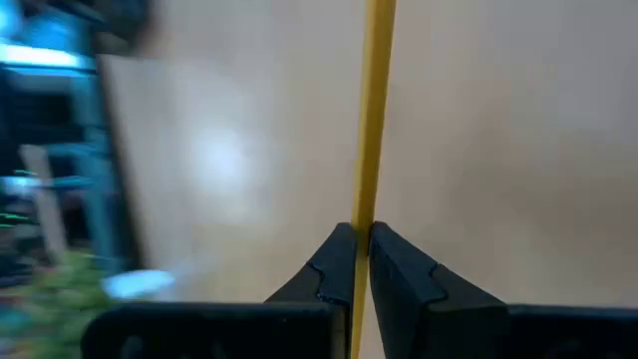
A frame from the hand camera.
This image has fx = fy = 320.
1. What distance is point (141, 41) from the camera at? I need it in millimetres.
329
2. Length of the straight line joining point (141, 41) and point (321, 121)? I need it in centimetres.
26.7
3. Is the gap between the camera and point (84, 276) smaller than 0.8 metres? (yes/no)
yes
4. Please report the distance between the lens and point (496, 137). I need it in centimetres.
11.7
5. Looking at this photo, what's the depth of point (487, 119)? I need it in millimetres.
118
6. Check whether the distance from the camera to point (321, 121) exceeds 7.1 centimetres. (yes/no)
yes
